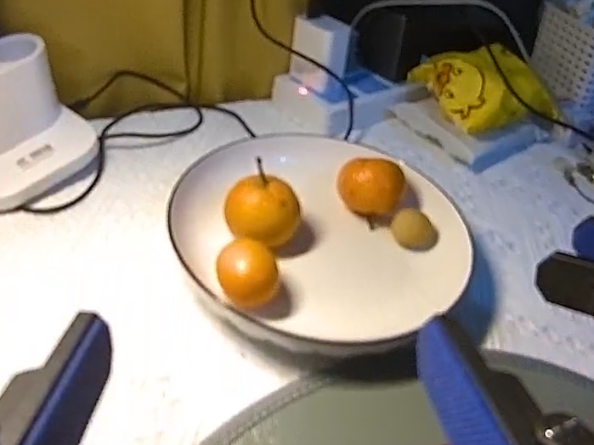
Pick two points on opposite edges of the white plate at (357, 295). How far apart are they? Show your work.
Actual size ≈ 17.0 cm
Edge pixels: (167, 217), (472, 273)
Apparent size = sqrt((472 - 167)^2 + (273 - 217)^2) = 310 px
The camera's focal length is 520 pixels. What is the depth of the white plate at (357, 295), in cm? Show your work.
Depth = focal length * actual size / apparent size = 520 * 17.0 / 310 = 28.5 cm
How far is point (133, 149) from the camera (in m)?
0.377
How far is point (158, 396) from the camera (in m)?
0.220
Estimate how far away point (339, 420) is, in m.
0.218
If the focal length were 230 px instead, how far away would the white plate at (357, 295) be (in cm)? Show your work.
Depth = focal length * actual size / apparent size = 230 * 17.0 / 310 = 12.6 cm
